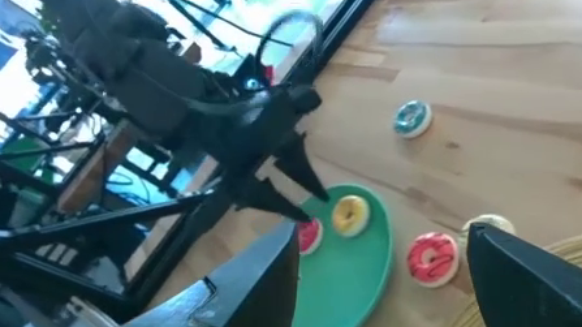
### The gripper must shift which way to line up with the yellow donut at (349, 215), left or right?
Left.

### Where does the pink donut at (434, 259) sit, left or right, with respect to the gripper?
Right.

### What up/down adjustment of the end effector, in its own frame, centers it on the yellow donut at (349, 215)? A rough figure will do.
15 cm down.

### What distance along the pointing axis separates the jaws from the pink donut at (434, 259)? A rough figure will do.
23 cm.

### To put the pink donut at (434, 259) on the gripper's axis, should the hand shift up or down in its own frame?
Down.

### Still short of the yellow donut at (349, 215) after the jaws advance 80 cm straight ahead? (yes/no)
No.

